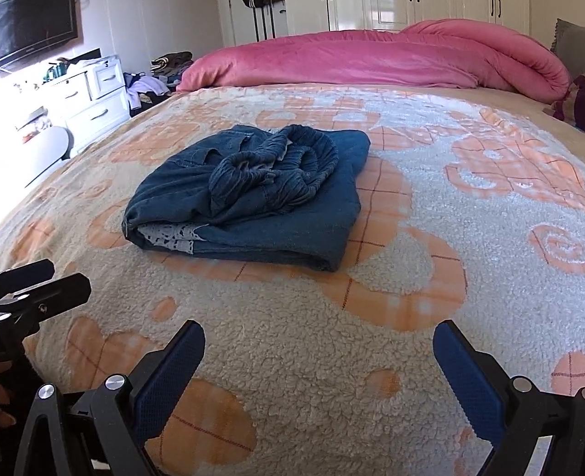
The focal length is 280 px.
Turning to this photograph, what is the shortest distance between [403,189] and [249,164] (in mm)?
147

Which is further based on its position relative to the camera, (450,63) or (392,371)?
(450,63)

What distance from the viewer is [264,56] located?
79.8cm

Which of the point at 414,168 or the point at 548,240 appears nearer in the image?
the point at 548,240

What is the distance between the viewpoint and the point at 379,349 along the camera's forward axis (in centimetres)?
13.4

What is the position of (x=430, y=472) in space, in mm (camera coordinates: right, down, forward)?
(60, 107, 83)

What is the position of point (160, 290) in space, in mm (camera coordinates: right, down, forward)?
(-99, 38, 190)

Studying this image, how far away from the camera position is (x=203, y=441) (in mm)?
111

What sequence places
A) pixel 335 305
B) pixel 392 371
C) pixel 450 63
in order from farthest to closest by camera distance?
pixel 450 63, pixel 335 305, pixel 392 371

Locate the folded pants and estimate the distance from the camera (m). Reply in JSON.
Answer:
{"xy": [252, 211], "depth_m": 0.209}

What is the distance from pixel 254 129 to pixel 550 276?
1.048 feet

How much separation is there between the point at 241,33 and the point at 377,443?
384.7cm

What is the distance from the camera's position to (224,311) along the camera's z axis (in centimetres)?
16.8

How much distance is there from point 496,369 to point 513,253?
148 millimetres

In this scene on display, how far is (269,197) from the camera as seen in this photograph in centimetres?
21.0

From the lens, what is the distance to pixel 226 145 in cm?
27.5

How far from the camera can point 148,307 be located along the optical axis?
179 millimetres

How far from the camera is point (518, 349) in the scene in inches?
4.32
